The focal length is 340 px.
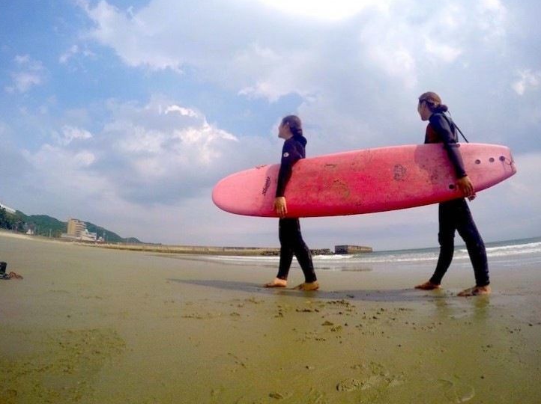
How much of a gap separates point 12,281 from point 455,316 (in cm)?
353

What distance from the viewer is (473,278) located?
14.8 ft

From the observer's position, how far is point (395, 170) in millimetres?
3737

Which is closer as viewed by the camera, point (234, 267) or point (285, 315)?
point (285, 315)

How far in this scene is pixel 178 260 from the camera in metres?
10.2

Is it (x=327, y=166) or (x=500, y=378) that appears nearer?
(x=500, y=378)

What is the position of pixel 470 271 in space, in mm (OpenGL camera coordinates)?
(3324, -1165, -5589)

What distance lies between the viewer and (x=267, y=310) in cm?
232

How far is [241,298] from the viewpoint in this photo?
9.52ft

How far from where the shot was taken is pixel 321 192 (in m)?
3.86

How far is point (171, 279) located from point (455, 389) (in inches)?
139

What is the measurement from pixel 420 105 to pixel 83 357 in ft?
12.3

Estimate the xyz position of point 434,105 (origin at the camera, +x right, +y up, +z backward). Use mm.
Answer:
(1729, 1013, -3593)

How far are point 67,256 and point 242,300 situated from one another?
5.34 metres

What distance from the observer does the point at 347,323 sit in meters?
1.94

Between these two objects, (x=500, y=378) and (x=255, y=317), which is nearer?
(x=500, y=378)

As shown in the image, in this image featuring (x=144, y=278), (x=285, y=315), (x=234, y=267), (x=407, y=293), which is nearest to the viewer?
(x=285, y=315)

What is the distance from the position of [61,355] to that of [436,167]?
351cm

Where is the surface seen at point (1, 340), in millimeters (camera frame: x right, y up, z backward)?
(-1166, -604, -1453)

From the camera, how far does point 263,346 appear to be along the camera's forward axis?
1.49m

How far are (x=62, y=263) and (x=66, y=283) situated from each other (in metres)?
2.19

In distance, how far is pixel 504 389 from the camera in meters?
1.08

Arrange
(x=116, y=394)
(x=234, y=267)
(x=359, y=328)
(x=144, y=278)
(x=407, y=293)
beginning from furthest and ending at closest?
(x=234, y=267) > (x=144, y=278) > (x=407, y=293) > (x=359, y=328) > (x=116, y=394)
